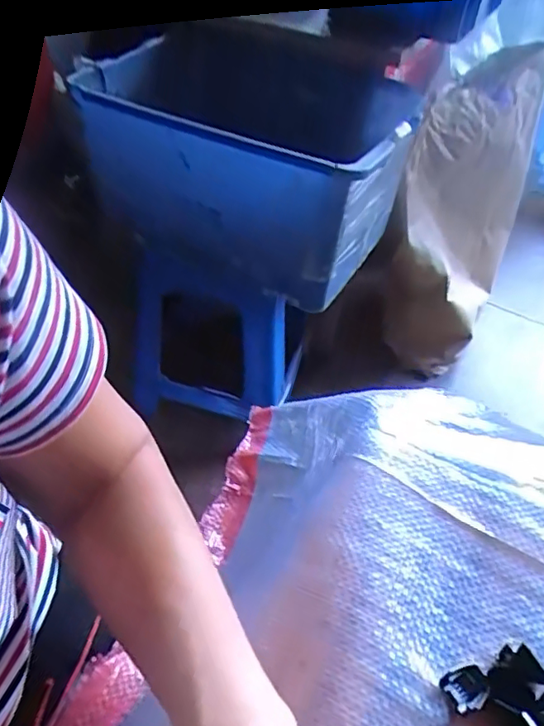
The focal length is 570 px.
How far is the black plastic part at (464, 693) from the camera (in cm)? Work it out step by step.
Endpoints: (443, 694), (487, 677)
Actual span ≈ 2.3 cm
Apparent span = √((487 - 443)² + (694 - 677)²) = 47 px
Depth = focal length · actual span / apparent span = 570 · 2.3 / 47 = 27.9 cm
